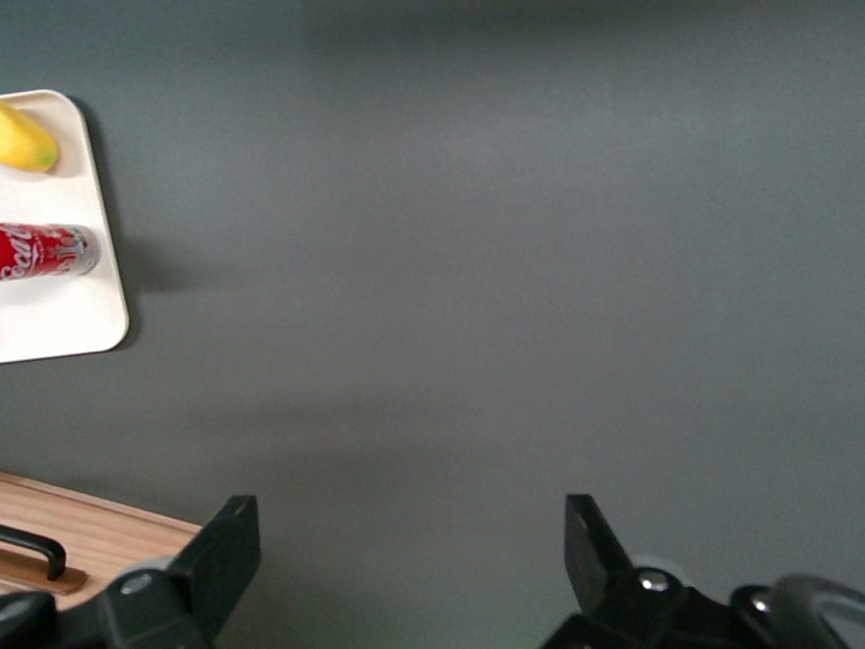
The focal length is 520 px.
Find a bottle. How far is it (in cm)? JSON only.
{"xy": [39, 252], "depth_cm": 46.4}
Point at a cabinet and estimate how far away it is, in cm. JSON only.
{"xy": [95, 541], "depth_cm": 53.0}
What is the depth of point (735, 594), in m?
0.09
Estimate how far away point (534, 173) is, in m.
0.52
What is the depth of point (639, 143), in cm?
51.5
